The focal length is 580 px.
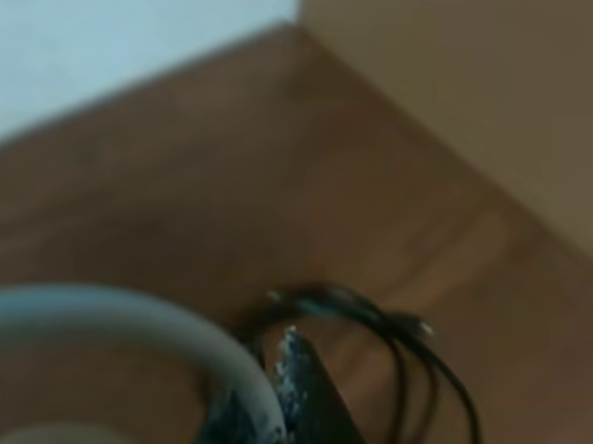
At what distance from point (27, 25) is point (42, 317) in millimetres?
223

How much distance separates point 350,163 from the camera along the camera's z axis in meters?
0.51

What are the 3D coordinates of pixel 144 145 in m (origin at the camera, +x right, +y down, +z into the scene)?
(-0.134, -0.067, 0.499)

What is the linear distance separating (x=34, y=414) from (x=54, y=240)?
131 millimetres

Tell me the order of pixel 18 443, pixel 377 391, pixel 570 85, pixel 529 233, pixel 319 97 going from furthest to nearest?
pixel 319 97, pixel 529 233, pixel 570 85, pixel 377 391, pixel 18 443

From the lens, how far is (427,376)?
404 millimetres

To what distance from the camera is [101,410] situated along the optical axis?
36.4cm

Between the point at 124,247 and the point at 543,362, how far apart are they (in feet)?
1.03

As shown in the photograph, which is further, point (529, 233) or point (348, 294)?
point (529, 233)

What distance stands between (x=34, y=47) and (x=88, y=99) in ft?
0.26

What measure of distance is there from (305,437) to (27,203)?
0.44 m

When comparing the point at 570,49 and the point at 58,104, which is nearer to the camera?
the point at 570,49

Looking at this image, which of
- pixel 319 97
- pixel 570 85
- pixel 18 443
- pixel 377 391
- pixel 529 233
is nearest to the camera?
pixel 18 443

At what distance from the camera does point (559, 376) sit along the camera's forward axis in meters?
0.41

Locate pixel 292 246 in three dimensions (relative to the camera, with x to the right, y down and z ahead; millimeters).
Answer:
(-4, 18, 455)

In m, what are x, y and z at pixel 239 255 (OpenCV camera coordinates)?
(-0.044, 0.025, 0.444)

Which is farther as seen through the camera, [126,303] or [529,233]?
[529,233]

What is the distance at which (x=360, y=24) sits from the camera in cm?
55.3

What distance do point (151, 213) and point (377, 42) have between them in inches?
10.52

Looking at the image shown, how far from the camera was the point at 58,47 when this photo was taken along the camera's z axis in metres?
0.46

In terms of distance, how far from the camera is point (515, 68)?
0.45 m

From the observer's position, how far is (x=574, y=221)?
0.47 meters

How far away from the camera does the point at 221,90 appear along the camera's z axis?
551 mm
